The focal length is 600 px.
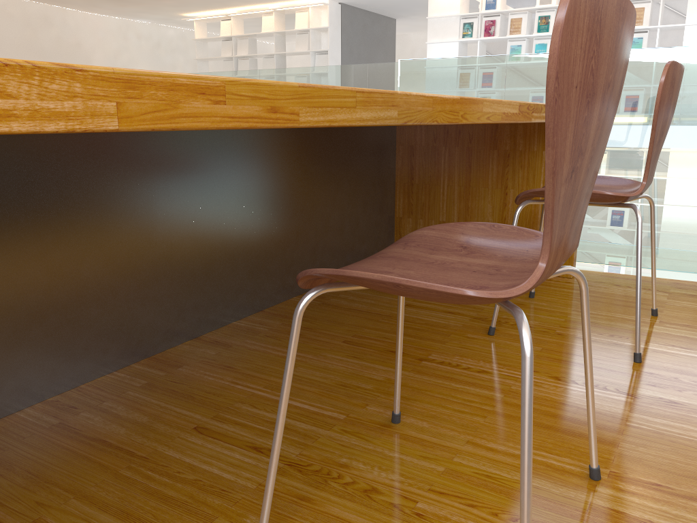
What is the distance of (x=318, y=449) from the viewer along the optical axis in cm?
106

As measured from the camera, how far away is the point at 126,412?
1199mm

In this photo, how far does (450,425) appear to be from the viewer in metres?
1.15

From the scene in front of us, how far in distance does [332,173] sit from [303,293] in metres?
0.43

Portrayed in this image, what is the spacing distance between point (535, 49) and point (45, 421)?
25.8 ft

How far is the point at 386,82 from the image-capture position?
775 centimetres

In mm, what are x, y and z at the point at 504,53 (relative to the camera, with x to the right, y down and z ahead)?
(2616, -3483, 10110)

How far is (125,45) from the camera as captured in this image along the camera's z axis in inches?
434

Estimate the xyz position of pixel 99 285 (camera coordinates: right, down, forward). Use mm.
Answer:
(-548, 53, 1330)

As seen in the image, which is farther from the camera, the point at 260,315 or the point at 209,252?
the point at 260,315

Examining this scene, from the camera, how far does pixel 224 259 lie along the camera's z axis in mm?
1666

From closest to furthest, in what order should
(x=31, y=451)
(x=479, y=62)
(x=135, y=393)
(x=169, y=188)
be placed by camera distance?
(x=31, y=451) → (x=135, y=393) → (x=169, y=188) → (x=479, y=62)

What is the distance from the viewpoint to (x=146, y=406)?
48.2 inches

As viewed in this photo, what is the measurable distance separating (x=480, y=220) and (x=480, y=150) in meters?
0.27

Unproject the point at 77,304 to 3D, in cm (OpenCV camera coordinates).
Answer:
(-58, 9, 129)

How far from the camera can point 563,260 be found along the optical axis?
0.75 meters

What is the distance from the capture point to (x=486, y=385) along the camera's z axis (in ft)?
4.33

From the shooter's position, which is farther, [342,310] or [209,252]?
[342,310]

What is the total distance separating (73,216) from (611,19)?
1.07m

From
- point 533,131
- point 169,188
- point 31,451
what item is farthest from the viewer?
point 533,131

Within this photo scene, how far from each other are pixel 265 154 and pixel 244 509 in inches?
43.5

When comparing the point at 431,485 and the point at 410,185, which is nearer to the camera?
the point at 431,485

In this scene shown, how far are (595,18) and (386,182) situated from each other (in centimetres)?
188
